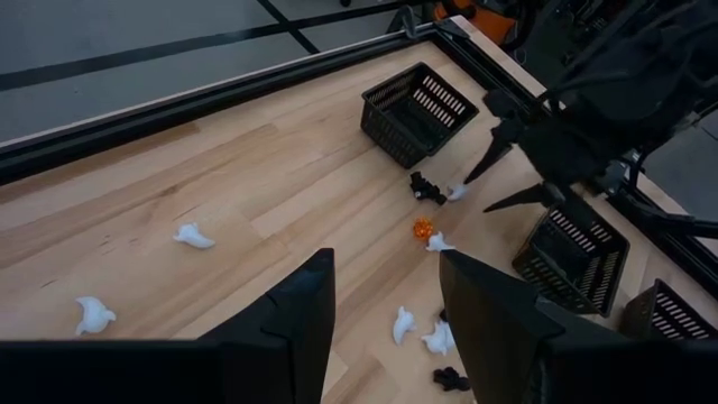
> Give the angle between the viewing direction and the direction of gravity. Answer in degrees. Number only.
40
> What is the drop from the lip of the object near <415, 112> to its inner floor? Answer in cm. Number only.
5
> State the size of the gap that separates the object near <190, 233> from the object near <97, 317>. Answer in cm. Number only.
7
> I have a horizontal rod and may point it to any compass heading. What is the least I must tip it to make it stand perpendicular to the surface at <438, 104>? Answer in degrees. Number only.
20
